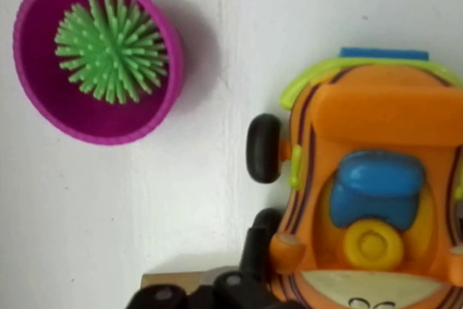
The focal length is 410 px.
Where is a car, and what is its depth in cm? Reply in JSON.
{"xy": [395, 115], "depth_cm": 12.1}
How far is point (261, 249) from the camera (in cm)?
14.1
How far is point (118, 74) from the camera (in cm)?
15.2
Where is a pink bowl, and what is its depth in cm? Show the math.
Location: (107, 137)
Edges: (15, 64), (182, 64)
Apparent size = 182 − 15 = 167 px
Actual size ≈ 5.7 cm
Depth = focal length × actual size / apparent size = 410 × 5.7 / 167 = 14.0 cm
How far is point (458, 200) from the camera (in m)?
0.139
